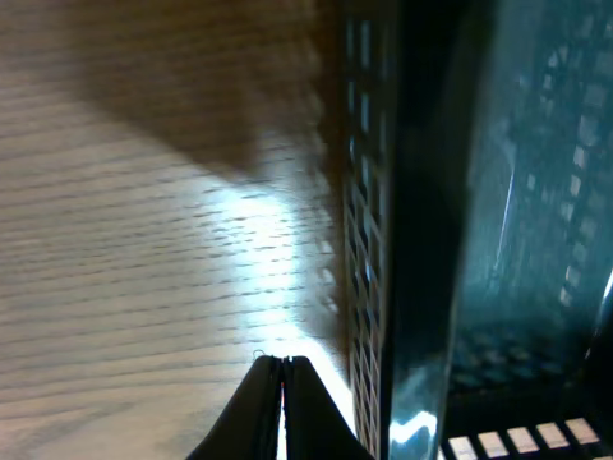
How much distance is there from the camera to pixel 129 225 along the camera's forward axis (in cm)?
12.6

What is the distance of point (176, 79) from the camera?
0.11 meters

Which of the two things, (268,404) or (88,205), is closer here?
(268,404)

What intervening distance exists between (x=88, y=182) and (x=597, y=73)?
14.9cm

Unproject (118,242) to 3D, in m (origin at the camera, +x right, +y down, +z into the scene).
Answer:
(-0.060, 0.004, 0.128)

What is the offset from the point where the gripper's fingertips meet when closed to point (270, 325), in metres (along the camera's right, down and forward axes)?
(-0.006, 0.001, 0.058)

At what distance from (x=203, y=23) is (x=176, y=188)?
46 mm

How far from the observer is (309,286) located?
5.81 inches

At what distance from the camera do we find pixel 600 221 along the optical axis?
0.15 metres

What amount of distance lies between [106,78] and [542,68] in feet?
0.39

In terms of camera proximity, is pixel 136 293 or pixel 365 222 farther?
pixel 136 293

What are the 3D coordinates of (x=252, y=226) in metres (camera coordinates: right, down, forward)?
(-0.018, -0.001, 0.133)

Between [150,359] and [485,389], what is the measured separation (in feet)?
0.45

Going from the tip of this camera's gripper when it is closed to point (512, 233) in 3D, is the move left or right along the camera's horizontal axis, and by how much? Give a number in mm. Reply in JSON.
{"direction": "right", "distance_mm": 76}

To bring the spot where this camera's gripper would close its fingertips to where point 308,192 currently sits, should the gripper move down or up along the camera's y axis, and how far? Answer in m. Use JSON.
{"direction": "up", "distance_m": 0.046}

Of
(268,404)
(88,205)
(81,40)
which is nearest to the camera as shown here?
(268,404)

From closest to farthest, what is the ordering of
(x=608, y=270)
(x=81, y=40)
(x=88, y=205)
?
(x=81, y=40) < (x=88, y=205) < (x=608, y=270)

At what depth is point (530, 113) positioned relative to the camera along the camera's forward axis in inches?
4.85

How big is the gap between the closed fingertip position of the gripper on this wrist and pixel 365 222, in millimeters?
46

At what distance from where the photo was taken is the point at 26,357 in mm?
144

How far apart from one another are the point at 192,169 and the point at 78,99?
0.04 metres

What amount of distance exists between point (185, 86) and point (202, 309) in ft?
0.25

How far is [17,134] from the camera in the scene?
0.11 meters

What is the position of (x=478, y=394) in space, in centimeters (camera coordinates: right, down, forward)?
(7.1, 6.8, 17.6)

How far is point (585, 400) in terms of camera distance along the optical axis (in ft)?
0.58

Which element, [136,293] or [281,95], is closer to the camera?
[281,95]

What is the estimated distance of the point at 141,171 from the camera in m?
0.12
